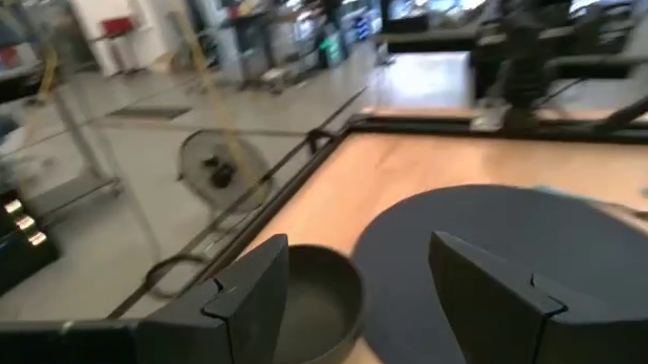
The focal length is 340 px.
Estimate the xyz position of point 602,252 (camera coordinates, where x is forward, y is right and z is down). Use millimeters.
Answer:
(400, 334, 84)

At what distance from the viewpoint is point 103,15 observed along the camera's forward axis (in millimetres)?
5344

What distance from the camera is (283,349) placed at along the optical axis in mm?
346

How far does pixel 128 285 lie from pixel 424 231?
177.3 centimetres

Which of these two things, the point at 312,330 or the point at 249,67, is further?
the point at 249,67

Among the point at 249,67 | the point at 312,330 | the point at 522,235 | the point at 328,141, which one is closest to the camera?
the point at 312,330

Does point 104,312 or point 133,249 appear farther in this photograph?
point 133,249

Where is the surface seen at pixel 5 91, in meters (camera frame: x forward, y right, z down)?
(2.090, -1.970, -0.558)

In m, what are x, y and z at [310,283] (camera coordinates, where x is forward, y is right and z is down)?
(0.383, -0.015, 0.115)

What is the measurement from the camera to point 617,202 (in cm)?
47.7

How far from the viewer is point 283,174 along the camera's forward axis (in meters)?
2.584

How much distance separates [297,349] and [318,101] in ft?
12.370

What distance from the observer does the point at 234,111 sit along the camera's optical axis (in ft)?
13.534

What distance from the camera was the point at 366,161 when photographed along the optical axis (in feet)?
2.289

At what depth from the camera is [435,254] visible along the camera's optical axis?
0.100m

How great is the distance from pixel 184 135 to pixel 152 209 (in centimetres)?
144.2

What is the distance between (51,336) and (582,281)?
469 mm

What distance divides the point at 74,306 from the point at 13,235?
2.251 ft

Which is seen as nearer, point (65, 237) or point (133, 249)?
point (133, 249)

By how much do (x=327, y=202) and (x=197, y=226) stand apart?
1.750 meters

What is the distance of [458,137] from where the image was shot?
2.374 ft

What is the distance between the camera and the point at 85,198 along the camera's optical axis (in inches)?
106.53

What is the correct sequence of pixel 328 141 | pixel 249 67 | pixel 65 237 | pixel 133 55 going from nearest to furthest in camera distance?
pixel 328 141
pixel 65 237
pixel 249 67
pixel 133 55
